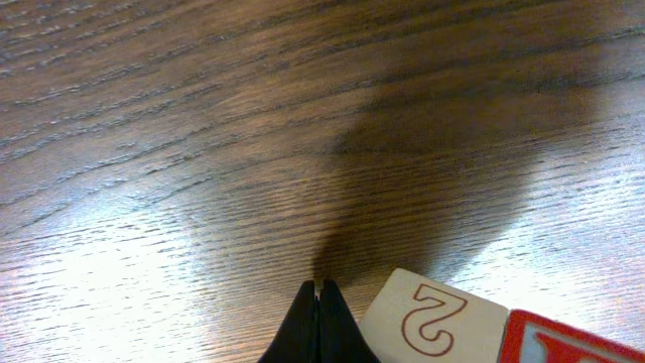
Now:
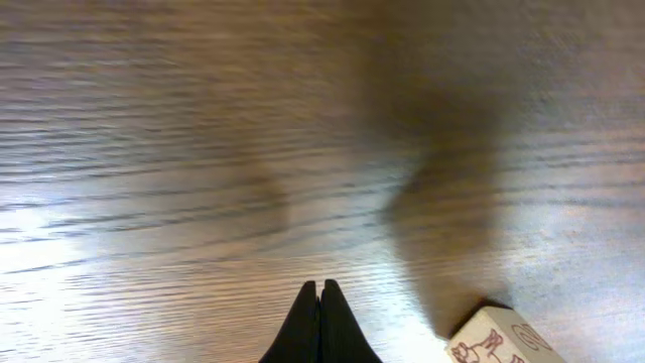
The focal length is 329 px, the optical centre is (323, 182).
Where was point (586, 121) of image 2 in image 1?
out of view
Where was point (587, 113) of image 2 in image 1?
out of view
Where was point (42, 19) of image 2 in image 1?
out of view
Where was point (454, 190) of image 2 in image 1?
[261, 98]
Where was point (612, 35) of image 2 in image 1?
out of view
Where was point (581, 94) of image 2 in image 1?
out of view
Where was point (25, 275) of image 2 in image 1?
out of view
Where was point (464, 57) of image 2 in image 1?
out of view
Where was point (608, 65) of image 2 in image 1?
out of view
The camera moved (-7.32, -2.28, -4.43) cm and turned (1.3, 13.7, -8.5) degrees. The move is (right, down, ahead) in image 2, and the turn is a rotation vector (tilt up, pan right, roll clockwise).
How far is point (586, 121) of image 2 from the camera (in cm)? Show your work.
Same point in image 1: out of view, so can't triangulate
Depth: about 11.1 cm
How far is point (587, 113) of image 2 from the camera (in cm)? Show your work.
Same point in image 1: out of view, so can't triangulate
Depth: about 11.0 cm
